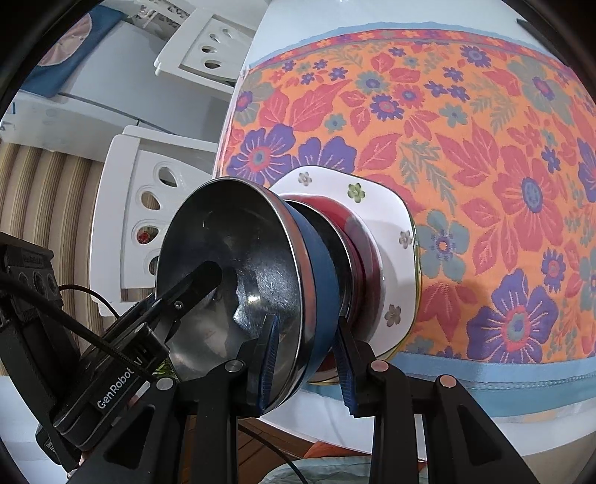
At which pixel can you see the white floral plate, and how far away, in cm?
[395,223], 16.7 cm

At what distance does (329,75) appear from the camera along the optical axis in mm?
245

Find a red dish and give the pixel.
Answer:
(335,210)

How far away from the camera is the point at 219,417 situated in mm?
52

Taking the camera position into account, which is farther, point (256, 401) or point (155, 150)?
point (155, 150)

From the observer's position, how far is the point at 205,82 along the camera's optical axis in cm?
36.9

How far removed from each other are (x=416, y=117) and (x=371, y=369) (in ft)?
0.849

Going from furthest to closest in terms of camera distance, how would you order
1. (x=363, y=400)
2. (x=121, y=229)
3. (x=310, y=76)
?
(x=121, y=229)
(x=310, y=76)
(x=363, y=400)

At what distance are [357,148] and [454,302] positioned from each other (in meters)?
0.189

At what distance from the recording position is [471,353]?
163 mm

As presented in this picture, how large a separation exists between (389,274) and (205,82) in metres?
0.550

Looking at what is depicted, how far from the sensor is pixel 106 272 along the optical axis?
0.290 m

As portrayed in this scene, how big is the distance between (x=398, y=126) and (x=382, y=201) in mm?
116

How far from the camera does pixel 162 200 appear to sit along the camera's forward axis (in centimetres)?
37.9

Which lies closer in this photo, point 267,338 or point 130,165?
point 267,338

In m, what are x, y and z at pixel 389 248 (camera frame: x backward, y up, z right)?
(-0.171, 0.013, 0.070)

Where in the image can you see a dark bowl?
(328, 231)

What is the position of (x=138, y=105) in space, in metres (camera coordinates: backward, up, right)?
(-0.582, 0.645, -0.653)

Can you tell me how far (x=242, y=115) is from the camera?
0.317 metres

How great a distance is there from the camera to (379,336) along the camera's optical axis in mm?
167
